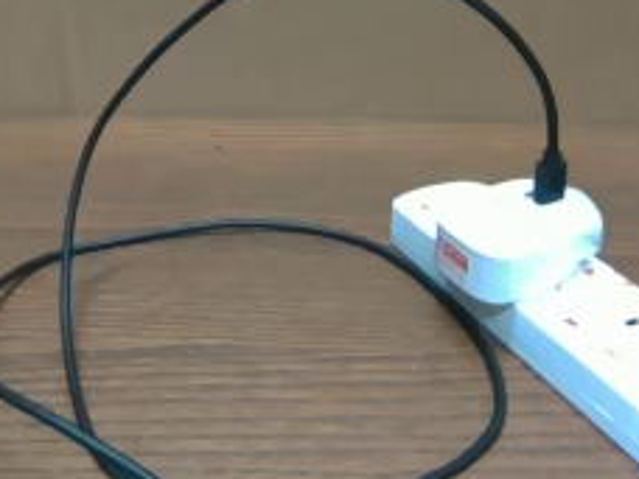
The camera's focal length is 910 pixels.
So how far away from us is the spot at pixel (46, 222) in this picture?
Options: 19.6 in | 32.0 in
Answer:
19.6 in
quick q: the spot at pixel (505, 77) under 50 in from the cam?
Options: No | Yes
Answer:
Yes
camera to the spot at pixel (21, 144) distance pls
Options: 14.9 in | 22.9 in | 9.7 in
Answer:
22.9 in
Depth estimate for the spot at pixel (458, 261), please.
Options: 15.9 in | 5.3 in | 9.1 in
Answer:
15.9 in
Range to the spot at pixel (609, 359)?
Options: 14.6 in | 25.1 in
Answer:
14.6 in
What distance separates the spot at pixel (550, 351) from the camera?
Options: 26.4 in | 15.2 in
Answer:
15.2 in
